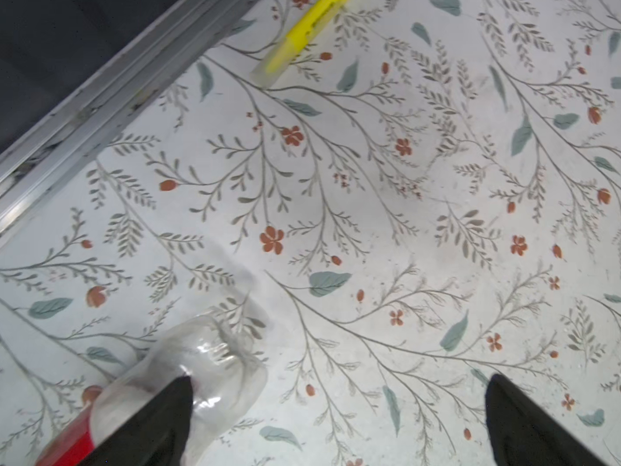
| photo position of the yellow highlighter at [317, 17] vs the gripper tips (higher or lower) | Higher |
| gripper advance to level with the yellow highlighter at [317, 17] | 205 mm |
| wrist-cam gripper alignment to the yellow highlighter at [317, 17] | Left 14 mm / up 117 mm |
